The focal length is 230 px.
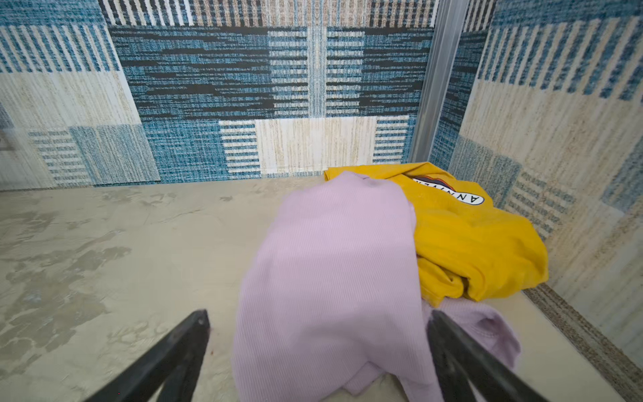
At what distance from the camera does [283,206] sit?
0.759 ft

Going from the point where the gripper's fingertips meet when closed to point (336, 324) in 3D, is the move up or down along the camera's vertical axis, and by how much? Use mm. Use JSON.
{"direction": "down", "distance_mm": 41}

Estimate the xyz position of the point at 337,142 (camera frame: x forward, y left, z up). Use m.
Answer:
(0.494, -0.042, 0.114)

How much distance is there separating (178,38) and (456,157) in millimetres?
523

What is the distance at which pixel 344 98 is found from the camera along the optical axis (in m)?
0.454

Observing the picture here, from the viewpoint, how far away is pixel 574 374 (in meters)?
0.188

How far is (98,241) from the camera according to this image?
0.317 meters

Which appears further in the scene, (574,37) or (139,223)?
(139,223)

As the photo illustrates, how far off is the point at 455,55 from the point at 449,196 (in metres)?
0.264

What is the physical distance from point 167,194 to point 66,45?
0.265 metres

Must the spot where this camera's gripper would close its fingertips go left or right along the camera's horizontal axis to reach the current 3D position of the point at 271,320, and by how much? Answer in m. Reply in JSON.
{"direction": "left", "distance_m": 0.036}

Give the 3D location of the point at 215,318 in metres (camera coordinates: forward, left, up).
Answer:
(0.226, 0.103, -0.112)

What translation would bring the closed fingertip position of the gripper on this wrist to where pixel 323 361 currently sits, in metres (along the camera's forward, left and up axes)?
(0.084, -0.006, -0.070)

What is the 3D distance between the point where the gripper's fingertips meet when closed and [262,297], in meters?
0.102

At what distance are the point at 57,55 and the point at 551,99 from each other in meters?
0.712

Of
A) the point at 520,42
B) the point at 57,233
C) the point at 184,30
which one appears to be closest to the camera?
the point at 520,42

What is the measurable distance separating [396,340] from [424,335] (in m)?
0.020

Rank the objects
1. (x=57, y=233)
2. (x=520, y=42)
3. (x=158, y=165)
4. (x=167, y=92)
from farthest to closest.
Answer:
(x=158, y=165), (x=167, y=92), (x=57, y=233), (x=520, y=42)

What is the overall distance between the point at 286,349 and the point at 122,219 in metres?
0.346

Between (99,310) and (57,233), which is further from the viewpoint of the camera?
(57,233)

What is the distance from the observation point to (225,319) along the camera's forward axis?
0.225 meters

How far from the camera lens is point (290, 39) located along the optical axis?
1.305 feet

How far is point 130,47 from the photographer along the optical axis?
37.6 cm

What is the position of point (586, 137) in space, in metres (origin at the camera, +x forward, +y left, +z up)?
(0.231, -0.275, 0.059)

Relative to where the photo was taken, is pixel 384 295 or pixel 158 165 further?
pixel 158 165

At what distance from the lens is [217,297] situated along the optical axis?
245 mm

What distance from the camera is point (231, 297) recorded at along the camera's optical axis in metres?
0.245
